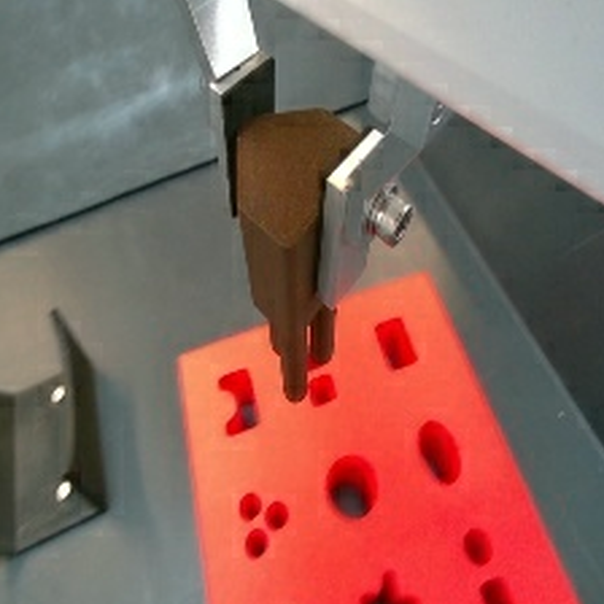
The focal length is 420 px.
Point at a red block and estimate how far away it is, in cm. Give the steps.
Position in the image: (395, 489)
Edges: (203, 562), (512, 458)
Size in the image = √((512 - 203)² + (562 - 458)²) = 326 px
Physical size ≈ 22.8 cm
Depth = focal length × physical size / size in the image = 420 × 22.8 / 326 = 29.4 cm
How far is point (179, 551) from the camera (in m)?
0.342
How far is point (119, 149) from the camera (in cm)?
50.8
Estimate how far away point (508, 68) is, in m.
0.063
